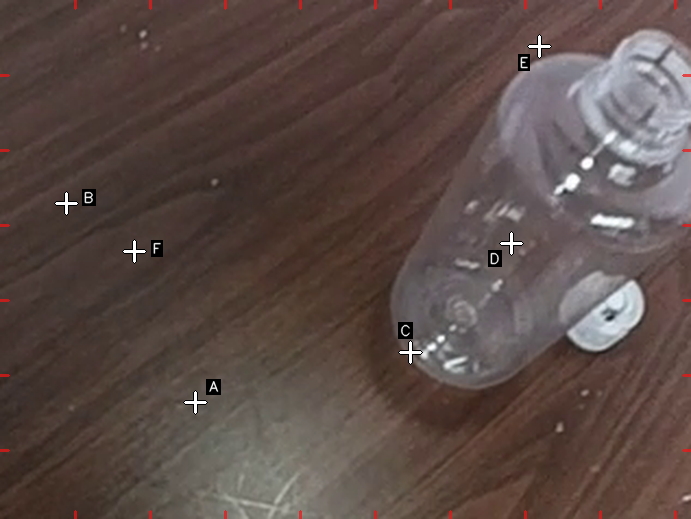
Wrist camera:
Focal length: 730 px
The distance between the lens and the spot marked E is 418 millimeters.
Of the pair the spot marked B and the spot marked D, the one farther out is the spot marked B.
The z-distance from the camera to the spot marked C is 302 millimeters.
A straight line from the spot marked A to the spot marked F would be 73 millimeters long.
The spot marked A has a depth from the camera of 285 millimeters.
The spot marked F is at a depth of 309 millimeters.
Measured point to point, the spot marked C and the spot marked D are 99 millimeters apart.
